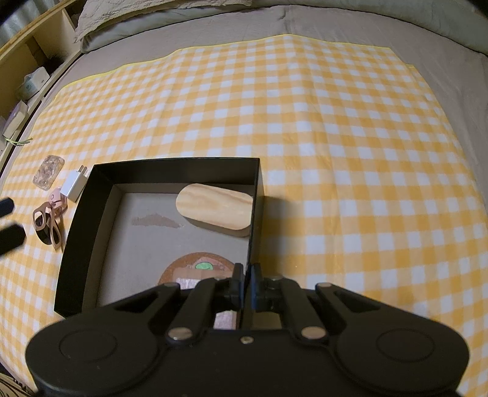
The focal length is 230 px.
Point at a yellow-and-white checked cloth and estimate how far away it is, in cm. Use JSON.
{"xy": [335, 137], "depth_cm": 27.1}
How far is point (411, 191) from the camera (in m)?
0.227
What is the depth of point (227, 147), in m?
0.286
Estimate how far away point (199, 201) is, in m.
0.228
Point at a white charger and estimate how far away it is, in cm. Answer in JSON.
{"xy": [74, 186], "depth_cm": 28.6}
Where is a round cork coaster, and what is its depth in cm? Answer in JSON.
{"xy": [189, 264], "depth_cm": 21.8}
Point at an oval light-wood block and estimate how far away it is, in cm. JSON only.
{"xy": [215, 209], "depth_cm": 22.2}
